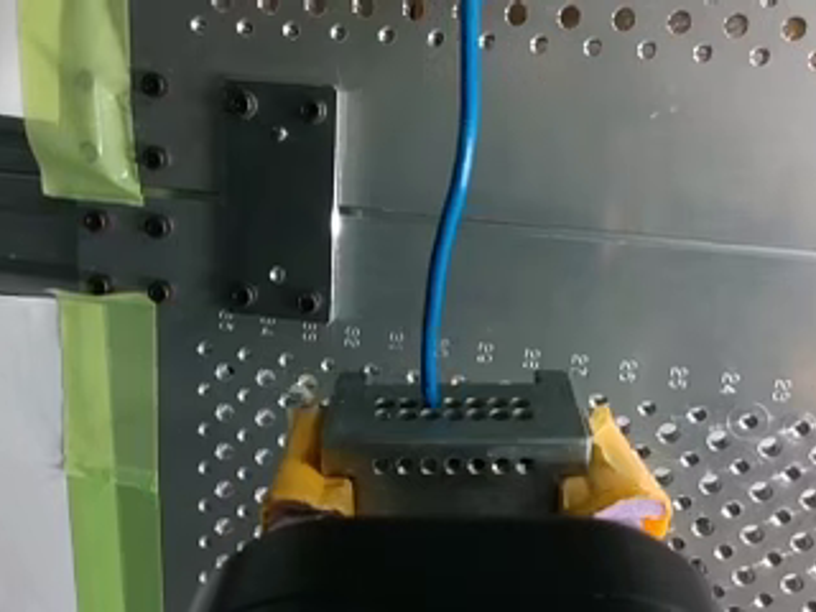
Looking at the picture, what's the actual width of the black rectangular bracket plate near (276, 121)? 1.9 inches.
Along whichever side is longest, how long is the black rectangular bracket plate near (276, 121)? 3.8 inches.
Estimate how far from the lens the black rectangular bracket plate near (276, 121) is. 12.5 inches.
